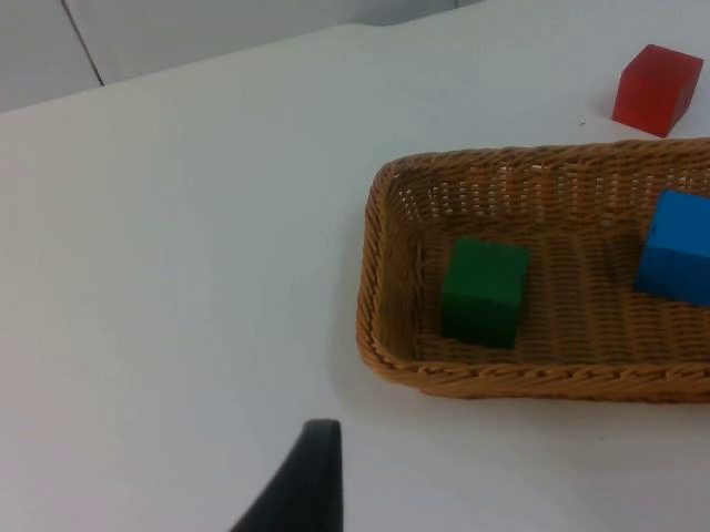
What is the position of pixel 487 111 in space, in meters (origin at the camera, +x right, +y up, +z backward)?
(0.117, 0.153, -0.626)

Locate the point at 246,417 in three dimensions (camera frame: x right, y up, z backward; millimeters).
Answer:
(-74, -92, -449)

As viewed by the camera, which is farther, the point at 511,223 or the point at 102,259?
the point at 102,259

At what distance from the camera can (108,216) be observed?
58.8cm

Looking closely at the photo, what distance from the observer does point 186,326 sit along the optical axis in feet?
1.65

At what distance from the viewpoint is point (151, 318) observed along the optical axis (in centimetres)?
51.1

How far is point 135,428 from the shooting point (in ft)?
1.48

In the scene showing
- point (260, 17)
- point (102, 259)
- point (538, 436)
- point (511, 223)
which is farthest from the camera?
point (260, 17)

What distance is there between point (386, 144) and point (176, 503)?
1.149 ft

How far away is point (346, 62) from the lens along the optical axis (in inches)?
27.59

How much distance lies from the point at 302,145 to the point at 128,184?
0.16 metres

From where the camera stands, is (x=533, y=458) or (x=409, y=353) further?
(x=409, y=353)

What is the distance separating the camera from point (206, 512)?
411mm

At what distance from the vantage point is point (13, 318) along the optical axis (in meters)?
0.53

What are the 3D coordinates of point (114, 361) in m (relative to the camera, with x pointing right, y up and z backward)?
(-0.175, -0.060, -0.489)

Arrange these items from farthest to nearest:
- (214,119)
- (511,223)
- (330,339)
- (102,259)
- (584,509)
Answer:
(214,119)
(102,259)
(511,223)
(330,339)
(584,509)

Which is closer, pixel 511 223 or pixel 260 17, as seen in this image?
pixel 511 223

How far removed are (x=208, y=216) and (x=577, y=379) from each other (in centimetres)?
33.6

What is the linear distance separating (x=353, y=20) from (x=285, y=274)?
14.23 inches

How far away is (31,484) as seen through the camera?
43.4cm

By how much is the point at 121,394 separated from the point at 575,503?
30.1cm

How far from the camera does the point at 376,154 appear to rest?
60.4cm

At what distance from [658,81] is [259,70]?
0.38m
